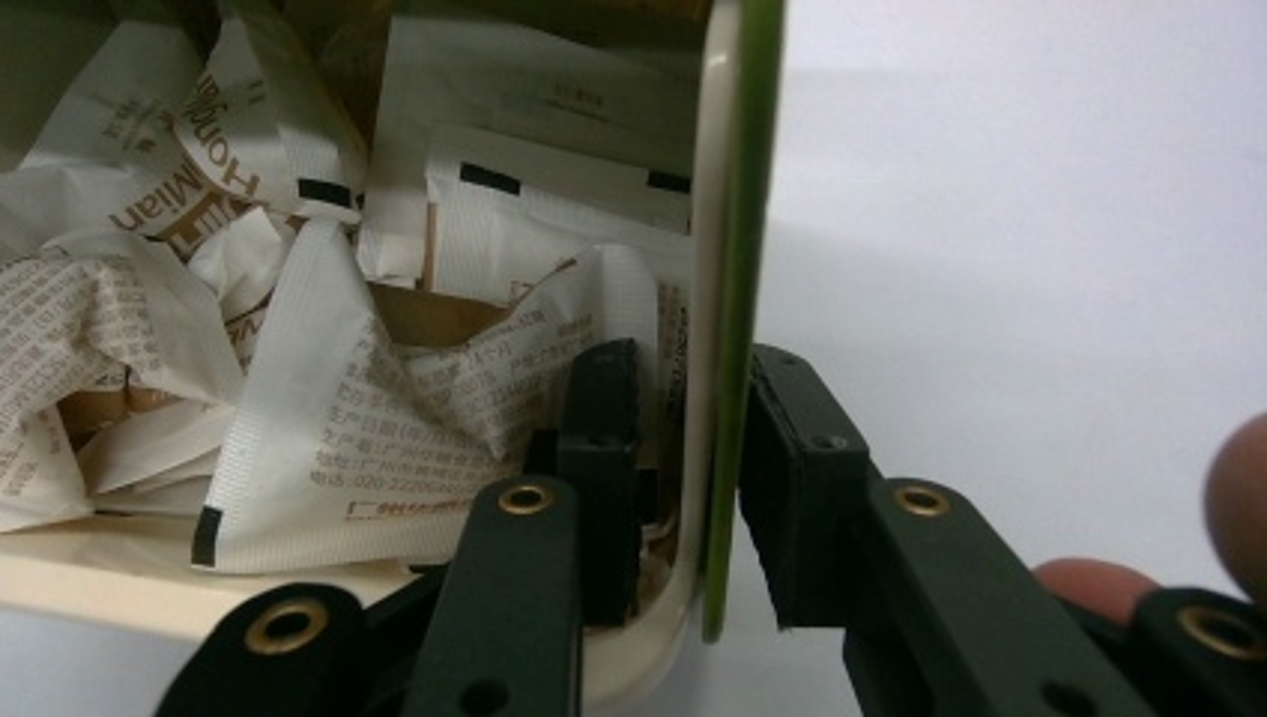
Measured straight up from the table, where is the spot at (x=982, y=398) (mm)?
about 0 mm

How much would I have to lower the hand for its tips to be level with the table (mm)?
about 47 mm

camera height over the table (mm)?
about 141 mm

